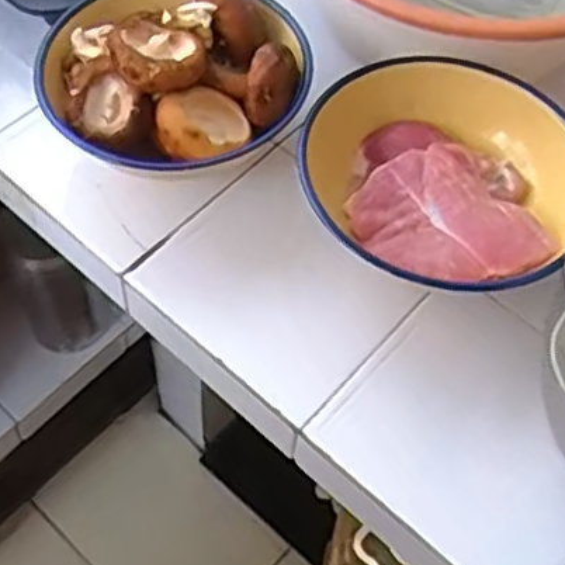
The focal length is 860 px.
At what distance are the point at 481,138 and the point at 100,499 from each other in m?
0.81

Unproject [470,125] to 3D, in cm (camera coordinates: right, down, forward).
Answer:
(12.5, -10.5, 57.8)

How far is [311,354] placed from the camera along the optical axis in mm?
584

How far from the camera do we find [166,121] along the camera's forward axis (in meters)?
0.52

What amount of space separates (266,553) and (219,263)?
68.4cm

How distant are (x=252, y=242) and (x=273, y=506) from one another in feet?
2.19

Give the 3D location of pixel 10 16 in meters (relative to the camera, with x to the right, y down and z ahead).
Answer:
(-0.212, -0.207, 0.647)

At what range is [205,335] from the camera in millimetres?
580

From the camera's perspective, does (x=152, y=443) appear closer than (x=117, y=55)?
No

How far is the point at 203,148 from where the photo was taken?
518 mm

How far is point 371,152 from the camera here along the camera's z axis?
1.871ft

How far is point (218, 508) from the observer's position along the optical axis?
1.19 m

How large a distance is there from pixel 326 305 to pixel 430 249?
0.10 meters

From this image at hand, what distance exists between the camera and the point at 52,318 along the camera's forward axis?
2.997 ft

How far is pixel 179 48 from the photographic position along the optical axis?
53.2cm

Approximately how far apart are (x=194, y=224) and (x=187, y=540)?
0.70 meters

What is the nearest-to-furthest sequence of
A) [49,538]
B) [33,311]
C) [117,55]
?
1. [117,55]
2. [33,311]
3. [49,538]

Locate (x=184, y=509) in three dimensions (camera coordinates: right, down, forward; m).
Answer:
(-0.132, 0.304, 1.185)

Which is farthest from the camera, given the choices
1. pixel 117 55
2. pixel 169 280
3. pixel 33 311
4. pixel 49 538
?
pixel 49 538

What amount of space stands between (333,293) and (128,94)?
0.19 metres

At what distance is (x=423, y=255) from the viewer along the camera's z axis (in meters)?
0.52

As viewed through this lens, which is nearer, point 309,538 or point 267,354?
point 267,354

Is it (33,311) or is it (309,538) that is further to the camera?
(309,538)
